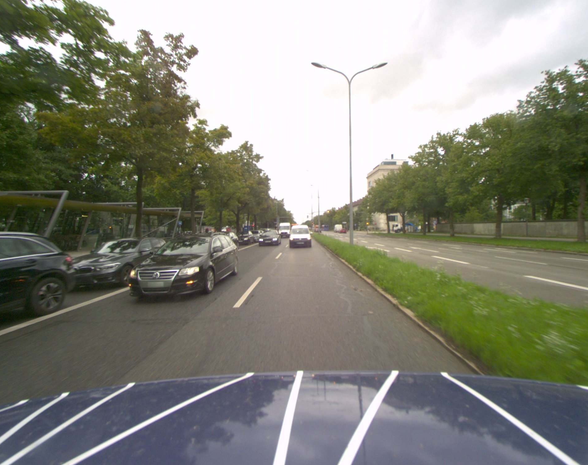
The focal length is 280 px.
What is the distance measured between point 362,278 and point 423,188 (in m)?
30.8

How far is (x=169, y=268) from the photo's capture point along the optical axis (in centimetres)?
629

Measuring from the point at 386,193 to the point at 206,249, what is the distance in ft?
148

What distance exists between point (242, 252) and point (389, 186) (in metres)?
37.2

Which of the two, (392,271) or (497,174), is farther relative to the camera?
(497,174)

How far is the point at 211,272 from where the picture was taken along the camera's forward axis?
7.13 m

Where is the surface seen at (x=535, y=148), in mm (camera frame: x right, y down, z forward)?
(16250, -5621, 18369)

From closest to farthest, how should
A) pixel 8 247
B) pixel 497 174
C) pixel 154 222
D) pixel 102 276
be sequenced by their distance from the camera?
pixel 8 247, pixel 102 276, pixel 497 174, pixel 154 222

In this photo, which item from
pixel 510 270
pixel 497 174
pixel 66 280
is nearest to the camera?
pixel 66 280

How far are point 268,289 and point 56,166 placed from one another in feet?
132

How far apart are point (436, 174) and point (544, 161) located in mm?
15627

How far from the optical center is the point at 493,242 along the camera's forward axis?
24.6m

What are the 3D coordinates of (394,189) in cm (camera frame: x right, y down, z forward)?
(1630, -686, 4486)

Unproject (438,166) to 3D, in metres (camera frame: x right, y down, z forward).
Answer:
(19.03, -8.62, 36.31)

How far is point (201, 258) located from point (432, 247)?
19.7 meters

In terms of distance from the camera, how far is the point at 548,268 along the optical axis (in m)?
10.8

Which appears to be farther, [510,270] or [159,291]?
[510,270]

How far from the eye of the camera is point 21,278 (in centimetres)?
515

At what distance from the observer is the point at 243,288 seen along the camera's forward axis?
26.1 ft

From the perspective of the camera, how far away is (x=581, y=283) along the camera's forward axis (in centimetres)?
771

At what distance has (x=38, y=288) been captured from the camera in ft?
18.1

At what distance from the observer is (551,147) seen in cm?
1708

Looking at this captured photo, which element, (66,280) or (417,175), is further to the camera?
(417,175)
